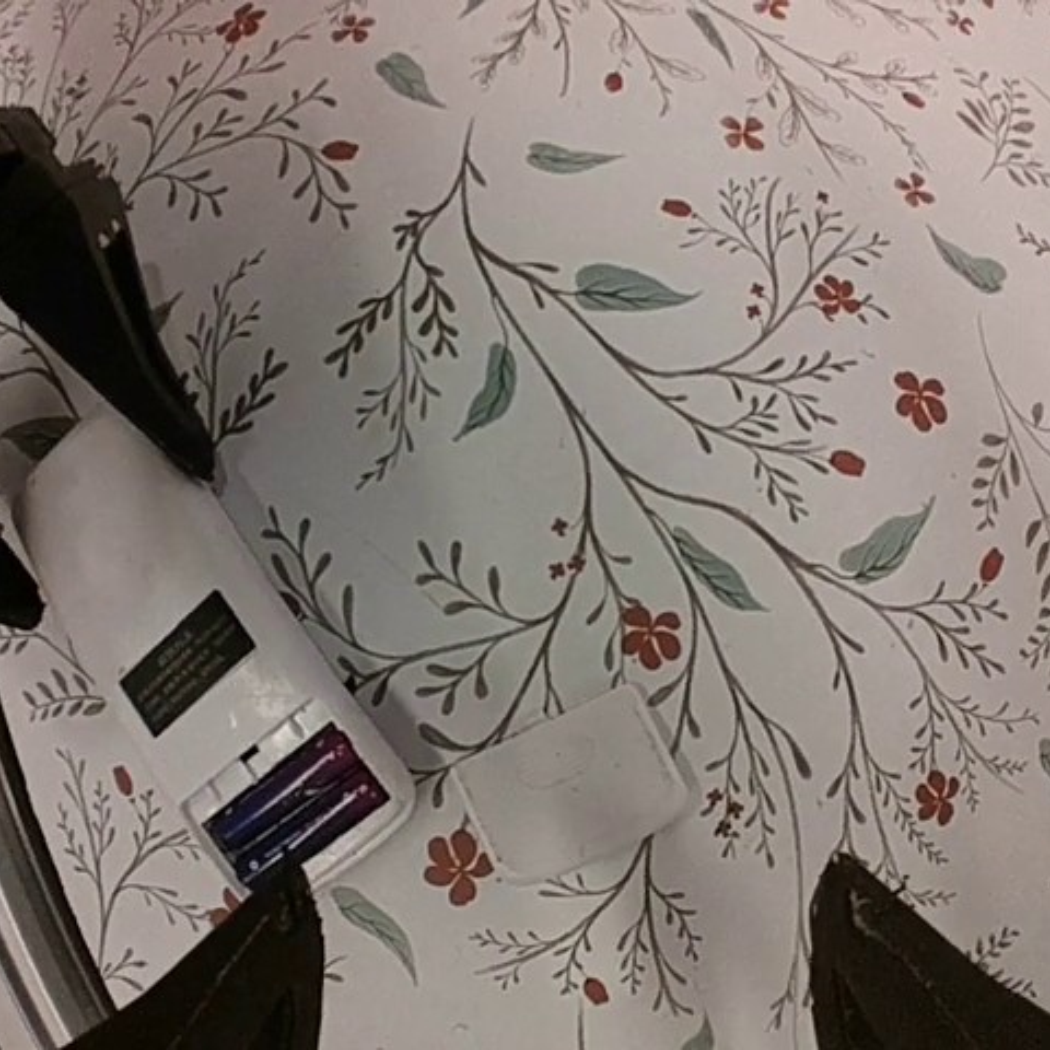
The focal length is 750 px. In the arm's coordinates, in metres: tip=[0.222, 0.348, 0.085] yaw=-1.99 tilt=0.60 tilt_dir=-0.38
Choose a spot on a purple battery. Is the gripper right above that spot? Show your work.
Purple battery: pixel (311, 771)
Spot straight below the gripper: (572, 793)
Error right in the image: about -0.058 m
Error up in the image: about 0.007 m
Image right, in the arm's axes = (cos(yaw), sin(yaw)) = (cos(-1.99), sin(-1.99)) = (-0.407, -0.913)
Image up, in the arm's axes = (-sin(yaw), cos(yaw)) = (0.913, -0.407)
Move = error right * image right + error up * image up = -0.058 * (-0.407, -0.913) + 0.007 * (0.913, -0.407) = (0.030, 0.050) m
Goal = tip + move = (0.222, 0.348) + (0.030, 0.050) = (0.252, 0.398) m
Length of the move = sqrt(0.030^2 + 0.050^2) = 0.058 m
Lined up (within 0.02 m)? 0.058 >= 0.02, so no
